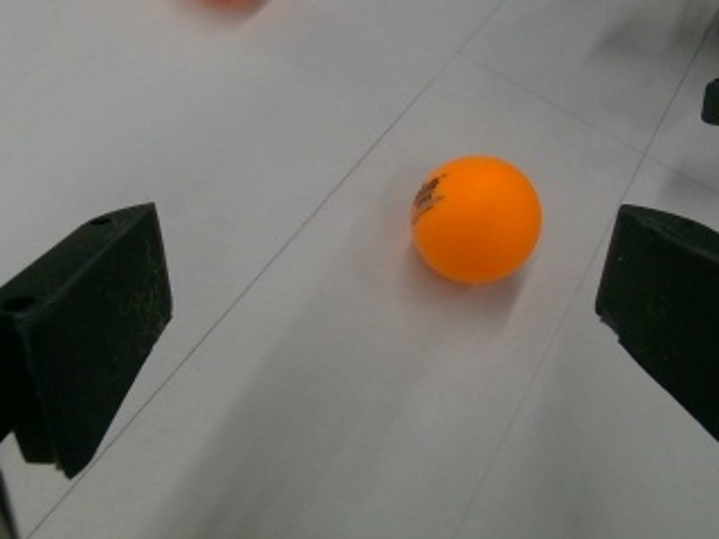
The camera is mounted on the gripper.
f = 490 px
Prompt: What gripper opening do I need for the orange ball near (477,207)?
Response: approx. 38 millimeters

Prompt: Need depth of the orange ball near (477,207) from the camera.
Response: approx. 138 millimeters

